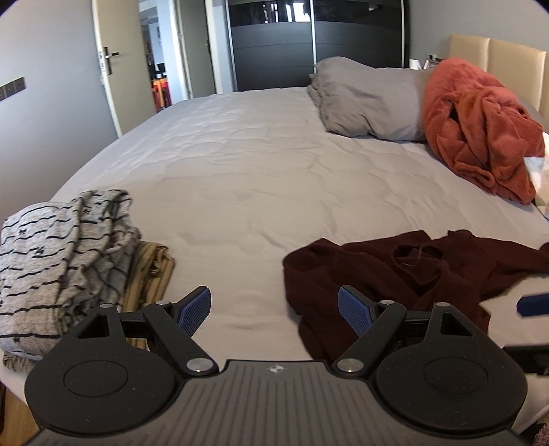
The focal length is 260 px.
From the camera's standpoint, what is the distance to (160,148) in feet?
2.455

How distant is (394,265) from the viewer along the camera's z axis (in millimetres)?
250

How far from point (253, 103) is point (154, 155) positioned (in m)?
0.624

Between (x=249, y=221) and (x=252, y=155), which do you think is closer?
(x=249, y=221)

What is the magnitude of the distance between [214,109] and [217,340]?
1.110m

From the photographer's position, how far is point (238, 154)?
2.072 feet

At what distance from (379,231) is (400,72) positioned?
889mm

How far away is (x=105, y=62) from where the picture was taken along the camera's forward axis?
1.387 m

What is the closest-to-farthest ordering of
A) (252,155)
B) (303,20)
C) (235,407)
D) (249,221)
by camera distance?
(235,407) < (249,221) < (252,155) < (303,20)

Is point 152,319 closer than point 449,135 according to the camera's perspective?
Yes

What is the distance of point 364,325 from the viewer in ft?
0.342

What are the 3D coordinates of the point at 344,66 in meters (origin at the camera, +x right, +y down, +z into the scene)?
(0.334, -0.801, 1.049)

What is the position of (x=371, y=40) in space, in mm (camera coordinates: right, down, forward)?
(935, -1854, 1898)

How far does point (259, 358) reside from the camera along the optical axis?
0.790 ft

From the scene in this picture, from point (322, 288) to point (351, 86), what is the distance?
0.845m

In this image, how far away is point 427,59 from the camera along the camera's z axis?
5.148ft

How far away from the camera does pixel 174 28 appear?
2562 millimetres

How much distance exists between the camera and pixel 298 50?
2.043 meters

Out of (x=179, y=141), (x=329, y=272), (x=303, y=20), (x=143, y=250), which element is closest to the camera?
(x=329, y=272)

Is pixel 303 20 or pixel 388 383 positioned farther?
pixel 303 20

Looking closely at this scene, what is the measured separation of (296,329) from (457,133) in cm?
62.5

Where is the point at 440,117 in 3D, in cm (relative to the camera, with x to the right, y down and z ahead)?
(44.9, -30.5, 55.2)

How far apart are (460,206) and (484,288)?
0.219 meters
